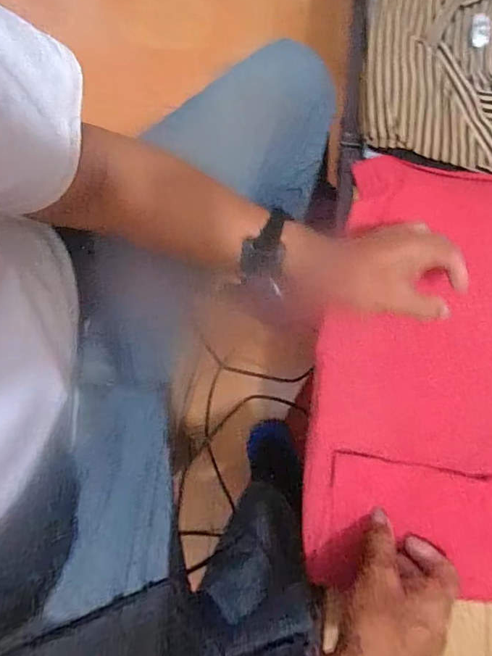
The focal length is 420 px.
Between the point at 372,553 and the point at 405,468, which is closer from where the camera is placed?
the point at 372,553

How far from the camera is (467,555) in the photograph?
1.460 feet

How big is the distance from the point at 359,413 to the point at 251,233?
0.788 feet

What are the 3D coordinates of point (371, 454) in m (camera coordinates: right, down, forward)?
(0.136, 0.119, 0.466)

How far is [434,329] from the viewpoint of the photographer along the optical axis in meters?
0.465

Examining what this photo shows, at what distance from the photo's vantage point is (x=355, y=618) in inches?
15.02

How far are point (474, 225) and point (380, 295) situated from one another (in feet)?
0.631

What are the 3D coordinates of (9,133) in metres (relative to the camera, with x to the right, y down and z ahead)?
(-0.134, -0.117, 0.249)

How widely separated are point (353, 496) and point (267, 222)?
0.957ft

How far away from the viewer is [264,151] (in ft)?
1.591

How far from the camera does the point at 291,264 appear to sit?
1.158ft

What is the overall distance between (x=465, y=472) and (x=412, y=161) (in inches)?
13.14

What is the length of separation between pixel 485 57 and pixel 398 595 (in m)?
0.543

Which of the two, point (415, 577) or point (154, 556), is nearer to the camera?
point (415, 577)

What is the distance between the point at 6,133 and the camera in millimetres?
247

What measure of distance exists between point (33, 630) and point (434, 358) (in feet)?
1.406

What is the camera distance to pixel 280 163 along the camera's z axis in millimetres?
491

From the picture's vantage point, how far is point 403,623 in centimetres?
37.5

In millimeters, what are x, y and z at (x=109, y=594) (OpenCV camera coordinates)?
(-107, 214, 469)

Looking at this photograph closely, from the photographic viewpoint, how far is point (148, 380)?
0.489 meters
